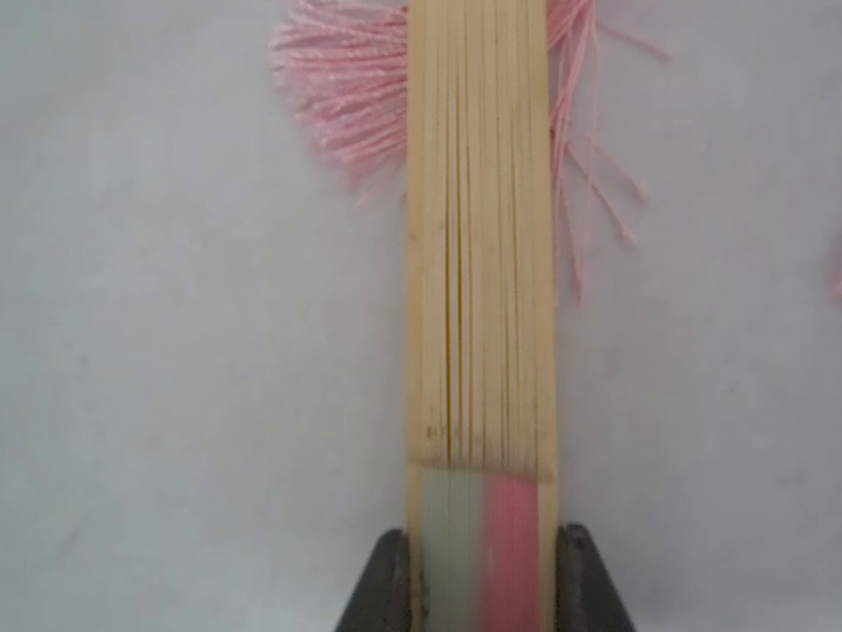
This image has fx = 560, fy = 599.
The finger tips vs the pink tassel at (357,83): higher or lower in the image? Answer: lower
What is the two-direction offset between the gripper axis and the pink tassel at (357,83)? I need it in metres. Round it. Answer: left 0.02 and up 0.07
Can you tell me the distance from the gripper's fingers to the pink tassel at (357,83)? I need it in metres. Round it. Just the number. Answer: 0.08
